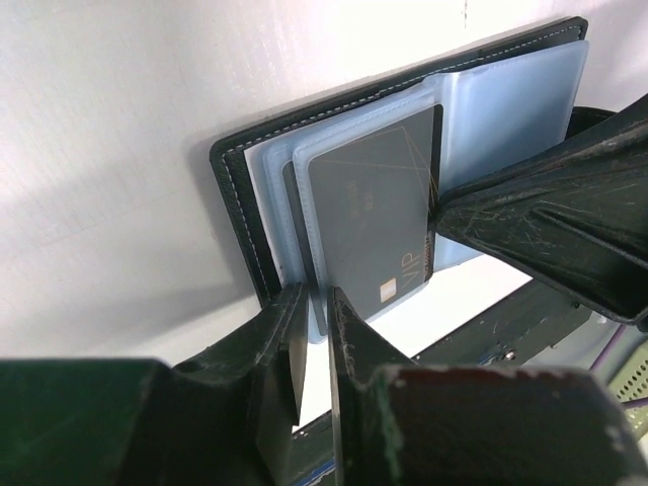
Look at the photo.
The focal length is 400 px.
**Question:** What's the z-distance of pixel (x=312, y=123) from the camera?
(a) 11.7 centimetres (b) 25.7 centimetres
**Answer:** a

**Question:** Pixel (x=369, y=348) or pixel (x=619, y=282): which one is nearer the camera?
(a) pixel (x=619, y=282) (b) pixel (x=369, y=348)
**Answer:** b

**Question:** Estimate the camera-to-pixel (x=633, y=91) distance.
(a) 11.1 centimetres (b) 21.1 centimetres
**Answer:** b

